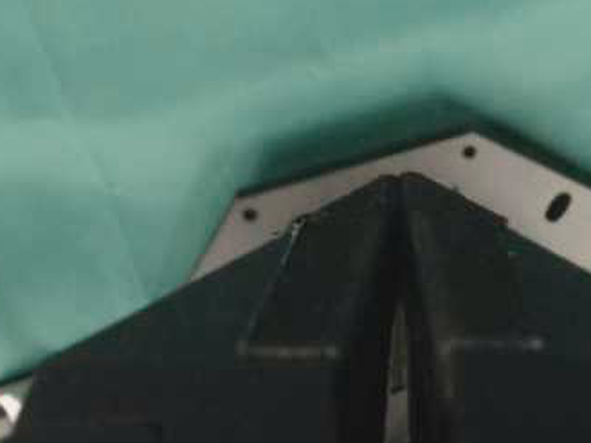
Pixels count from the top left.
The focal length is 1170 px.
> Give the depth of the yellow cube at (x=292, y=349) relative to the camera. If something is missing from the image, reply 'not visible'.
not visible
> Does the photo show a grey metal plate? Answer yes or no.
yes
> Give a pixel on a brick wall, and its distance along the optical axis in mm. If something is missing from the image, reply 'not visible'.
not visible
> So how far away from us is the spot at (x=74, y=92) in this picture?
I'd say 395 millimeters.
